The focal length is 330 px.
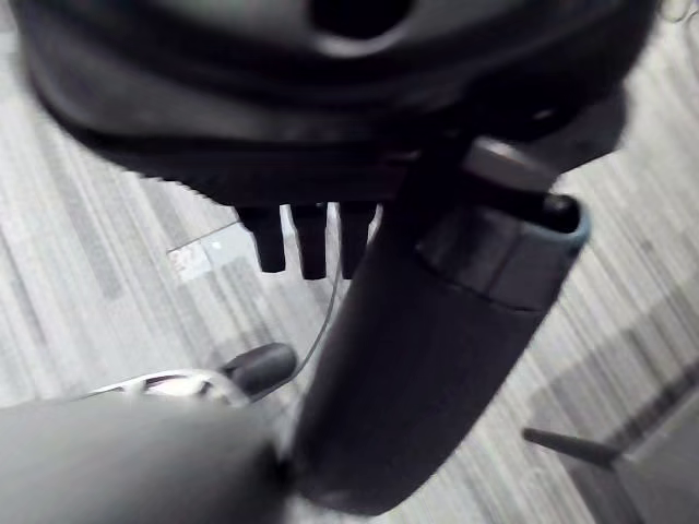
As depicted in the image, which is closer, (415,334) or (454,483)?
(415,334)

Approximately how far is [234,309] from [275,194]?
1.882 feet

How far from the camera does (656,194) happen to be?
0.836 metres

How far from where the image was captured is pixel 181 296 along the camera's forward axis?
1.937 ft

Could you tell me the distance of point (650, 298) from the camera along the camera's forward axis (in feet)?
2.559

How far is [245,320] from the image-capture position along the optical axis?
60.3cm

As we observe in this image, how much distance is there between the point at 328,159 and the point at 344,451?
0.062 meters

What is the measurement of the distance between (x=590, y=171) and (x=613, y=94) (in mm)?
941

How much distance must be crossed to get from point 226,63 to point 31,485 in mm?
112

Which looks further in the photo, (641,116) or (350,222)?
(641,116)

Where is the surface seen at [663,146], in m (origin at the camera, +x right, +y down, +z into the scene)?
(0.792, -0.344, 0.867)

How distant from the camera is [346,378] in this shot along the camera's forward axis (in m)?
0.064

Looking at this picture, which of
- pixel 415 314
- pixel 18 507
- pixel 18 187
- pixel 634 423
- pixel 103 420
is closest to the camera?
pixel 415 314

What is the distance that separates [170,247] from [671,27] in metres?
1.485

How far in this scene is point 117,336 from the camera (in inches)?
22.20

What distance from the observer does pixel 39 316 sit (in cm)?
54.9

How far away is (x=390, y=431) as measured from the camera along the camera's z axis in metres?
0.067

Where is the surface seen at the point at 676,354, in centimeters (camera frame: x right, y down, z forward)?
(73.5, 18.5, 77.1)

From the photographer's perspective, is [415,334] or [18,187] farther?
[18,187]

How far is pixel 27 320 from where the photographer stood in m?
0.545

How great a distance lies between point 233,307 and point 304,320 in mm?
131

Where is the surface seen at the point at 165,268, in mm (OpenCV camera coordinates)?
(-362, -14, 593)

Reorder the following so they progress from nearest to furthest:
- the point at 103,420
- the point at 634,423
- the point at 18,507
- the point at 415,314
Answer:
1. the point at 415,314
2. the point at 18,507
3. the point at 103,420
4. the point at 634,423
